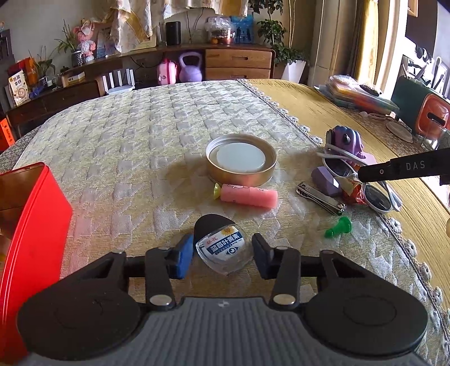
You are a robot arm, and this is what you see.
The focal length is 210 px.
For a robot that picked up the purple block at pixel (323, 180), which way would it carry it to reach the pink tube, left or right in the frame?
Left.
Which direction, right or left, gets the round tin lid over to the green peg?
Right.
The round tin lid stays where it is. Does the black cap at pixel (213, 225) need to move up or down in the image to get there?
Up.
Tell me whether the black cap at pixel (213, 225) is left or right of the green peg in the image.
Left.
